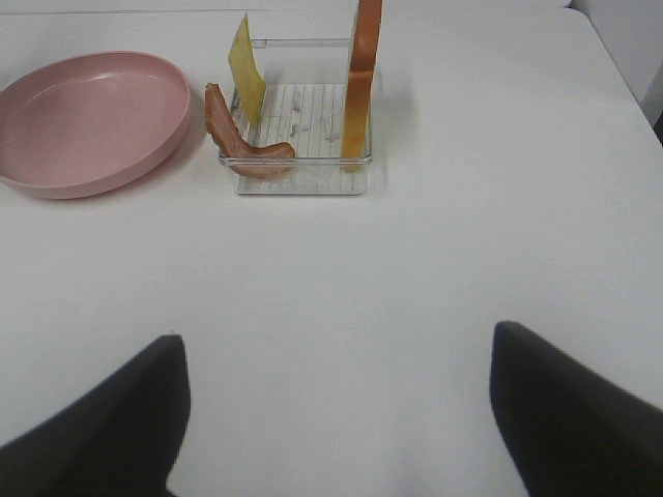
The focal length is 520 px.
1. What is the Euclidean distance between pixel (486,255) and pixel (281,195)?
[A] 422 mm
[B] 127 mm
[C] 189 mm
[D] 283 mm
C
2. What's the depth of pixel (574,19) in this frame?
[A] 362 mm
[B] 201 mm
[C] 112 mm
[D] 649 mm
D
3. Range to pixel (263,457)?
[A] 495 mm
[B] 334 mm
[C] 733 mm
B
